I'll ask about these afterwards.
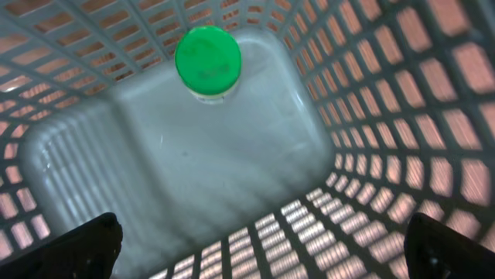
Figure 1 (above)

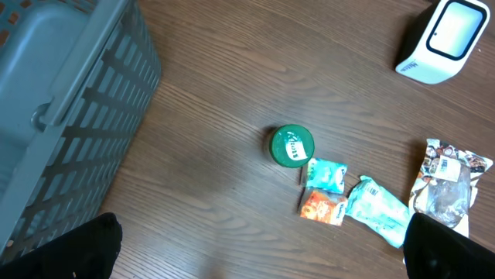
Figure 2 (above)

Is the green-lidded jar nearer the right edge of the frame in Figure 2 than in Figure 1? yes
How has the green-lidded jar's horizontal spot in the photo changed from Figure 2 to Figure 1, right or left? left
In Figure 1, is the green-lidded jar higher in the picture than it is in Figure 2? yes
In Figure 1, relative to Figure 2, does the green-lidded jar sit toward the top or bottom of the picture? top
